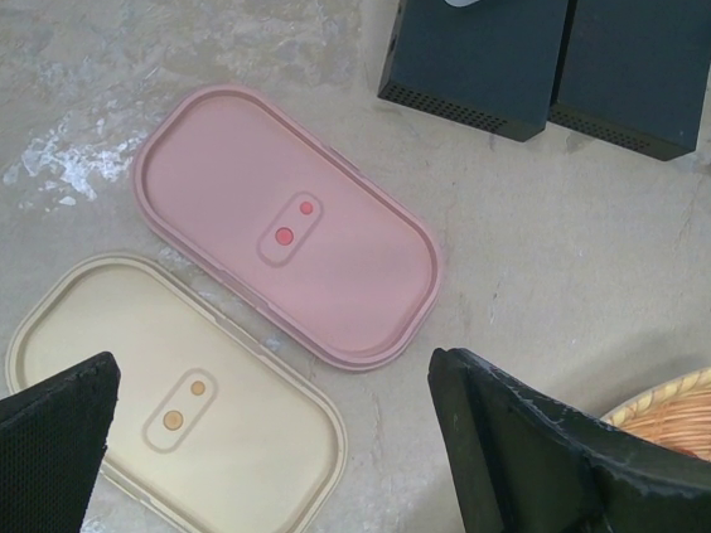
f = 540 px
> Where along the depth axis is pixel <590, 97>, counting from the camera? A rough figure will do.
0.34 m
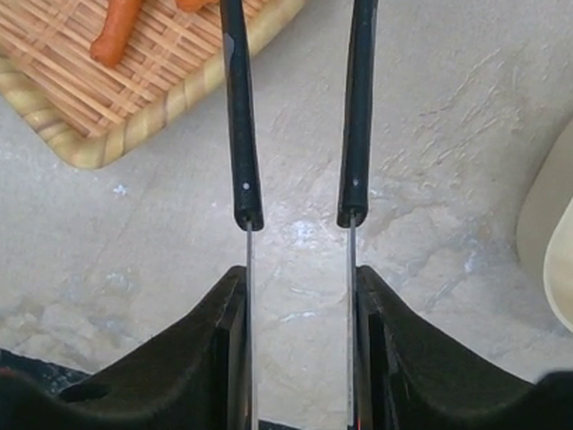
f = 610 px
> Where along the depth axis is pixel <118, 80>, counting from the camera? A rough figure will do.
0.22 m
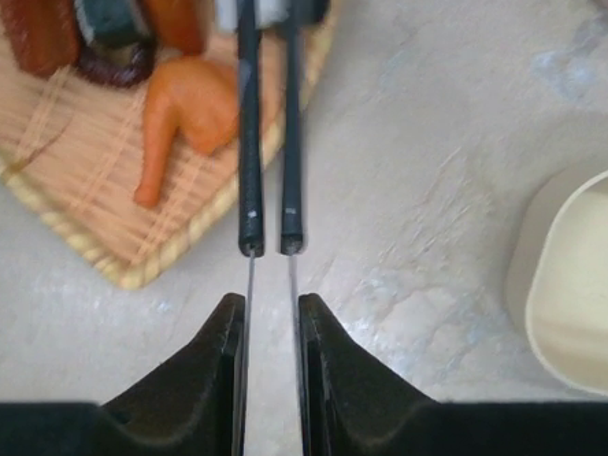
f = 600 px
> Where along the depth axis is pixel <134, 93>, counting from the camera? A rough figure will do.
0.28 m
